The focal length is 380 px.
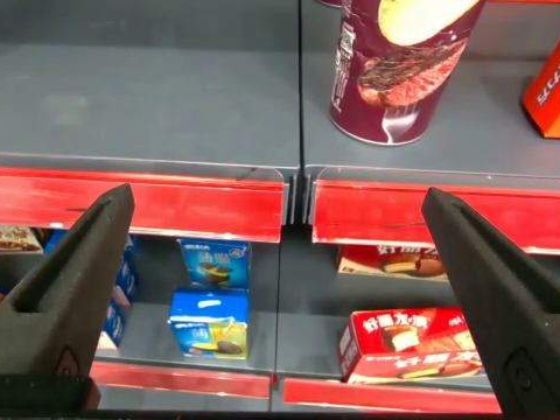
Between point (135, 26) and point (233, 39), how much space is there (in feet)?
0.32

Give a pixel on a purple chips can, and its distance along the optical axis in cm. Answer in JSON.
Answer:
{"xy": [394, 70], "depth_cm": 20.5}

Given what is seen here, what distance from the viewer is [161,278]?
0.62 meters

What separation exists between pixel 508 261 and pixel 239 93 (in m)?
0.23

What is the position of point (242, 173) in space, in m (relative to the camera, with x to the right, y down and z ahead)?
(-0.023, -0.022, 0.231)

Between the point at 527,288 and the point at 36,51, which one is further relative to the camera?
the point at 36,51

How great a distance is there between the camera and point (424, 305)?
61.9 cm

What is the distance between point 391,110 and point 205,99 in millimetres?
130

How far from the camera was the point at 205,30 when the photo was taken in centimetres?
33.9

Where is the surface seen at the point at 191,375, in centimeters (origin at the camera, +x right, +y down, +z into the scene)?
(-12.8, 24.0, 54.5)

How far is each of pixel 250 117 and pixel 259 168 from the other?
1.99 inches

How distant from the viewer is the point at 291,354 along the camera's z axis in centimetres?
56.6

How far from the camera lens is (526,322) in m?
0.08

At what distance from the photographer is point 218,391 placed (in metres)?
0.56

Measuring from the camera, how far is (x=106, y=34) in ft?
1.10

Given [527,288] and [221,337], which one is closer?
[527,288]

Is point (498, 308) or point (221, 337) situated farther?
point (221, 337)

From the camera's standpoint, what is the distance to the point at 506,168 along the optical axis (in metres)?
0.23
